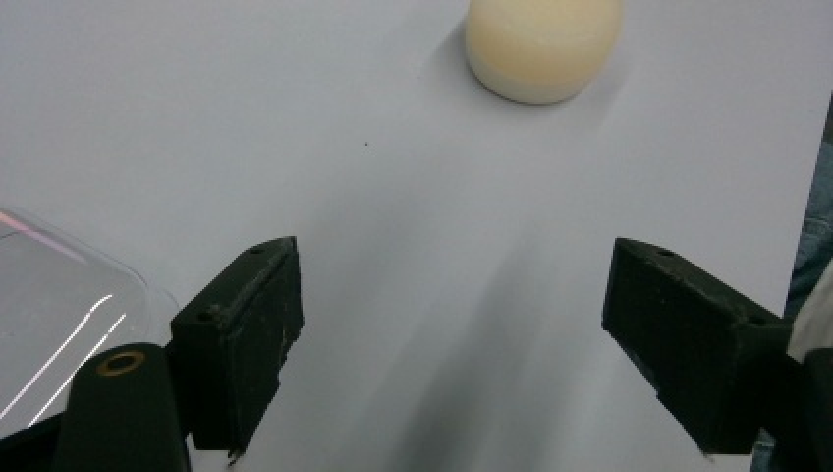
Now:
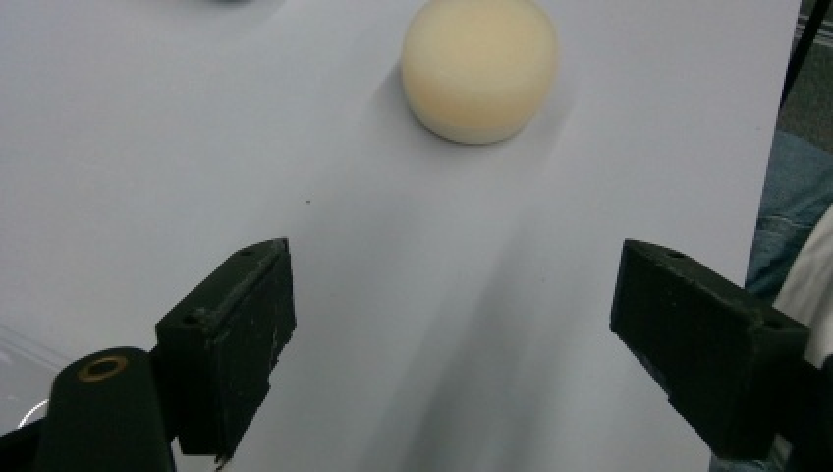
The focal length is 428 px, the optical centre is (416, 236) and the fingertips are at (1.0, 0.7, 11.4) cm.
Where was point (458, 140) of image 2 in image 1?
[513, 98]
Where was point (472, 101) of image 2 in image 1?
[535, 54]
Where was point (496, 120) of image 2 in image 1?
[553, 77]
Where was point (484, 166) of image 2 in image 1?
[535, 127]
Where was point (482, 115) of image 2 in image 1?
[543, 69]
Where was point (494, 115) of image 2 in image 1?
[552, 70]
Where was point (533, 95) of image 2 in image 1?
[594, 54]
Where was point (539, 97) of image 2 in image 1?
[599, 57]
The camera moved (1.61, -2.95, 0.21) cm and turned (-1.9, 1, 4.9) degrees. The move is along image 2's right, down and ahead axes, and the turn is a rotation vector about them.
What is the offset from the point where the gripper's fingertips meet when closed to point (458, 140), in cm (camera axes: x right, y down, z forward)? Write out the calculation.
In image 1: (513, 98)
Lens distortion: small
Without the rotation = (513, 98) rotated by (1.9, -1, -4.9) degrees = (493, 75)
Disparity in y = 75 − 140 = -65 px
Pixels from centre = 75 − 236 = -161 px
Depth = (focal length × move down − pixels from centre × move ahead) ÷ disparity = (428 × (-2.95) − (-161) × 0.21) ÷ (-65) = (-1262.6 − (-33.81)) ÷ (-65) = -1228.79 ÷ (-65) = 18.9 cm
Right of the camera = (x − centre x) × depth ÷ focal length = (458 − 416) × 18.9 ÷ 428 = 1.9 cm
Down from the camera = (y − centre y) × depth ÷ focal length = (140 − 236) × 18.9 ÷ 428 = -4.2 cm
Offset = (right, down, depth) − fingertips = (1.9, -4.2, 18.9) − (1.0, 0.7, 11.4) = (0.9, -4.9, 7.5) cm
Between the fingers? no
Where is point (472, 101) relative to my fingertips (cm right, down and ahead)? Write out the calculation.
In image 1: (535, 54)
Lens distortion: small
Without the rotation = (535, 54) rotated by (1.9, -1, -4.9) degrees = (512, 29)
Disparity in y = 29 − 101 = -72 px
Pixels from centre = 29 − 236 = -207 px
Depth = (focal length × move down − pixels from centre × move ahead) ÷ disparity = (428 × (-2.95) − (-207) × 0.21) ÷ (-72) = (-1262.6 − (-43.47)) ÷ (-72) = -1219.13 ÷ (-72) = 16.9 cm
Right of the camera = (x − centre x) × depth ÷ focal length = (472 − 416) × 16.9 ÷ 428 = 2.2 cm
Down from the camera = (y − centre y) × depth ÷ focal length = (101 − 236) × 16.9 ÷ 428 = -5.3 cm
Offset = (right, down, depth) − fingertips = (2.2, -5.3, 16.9) − (1.0, 0.7, 11.4) = (1.2, -6.0, 5.5) cm
Between the fingers? no
